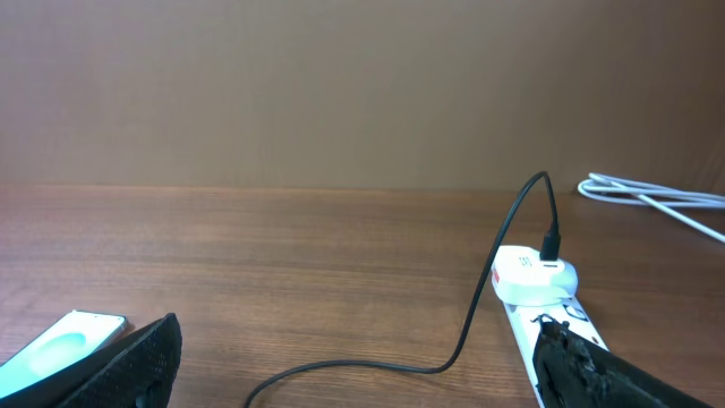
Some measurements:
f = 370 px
Give the along-axis distance from the fingertip plane to the phone at x=84, y=330. Measure in mm.

Measured along the approach axis, the fingertips are short of the phone at x=84, y=330 by 186 mm.

The phone at x=84, y=330 sits on which side of the fingers, left or right?

To bring the tool in line with the phone at x=84, y=330, nudge it left.

